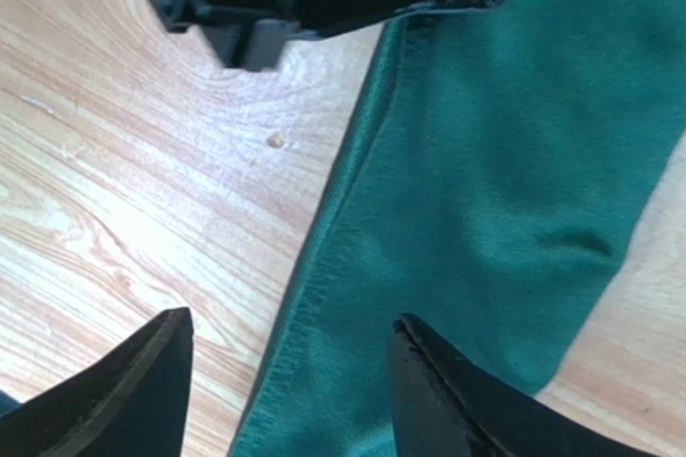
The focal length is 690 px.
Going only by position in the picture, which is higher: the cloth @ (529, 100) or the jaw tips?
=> the cloth @ (529, 100)
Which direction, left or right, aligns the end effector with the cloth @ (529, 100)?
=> right
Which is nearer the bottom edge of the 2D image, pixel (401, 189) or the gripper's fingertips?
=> the gripper's fingertips
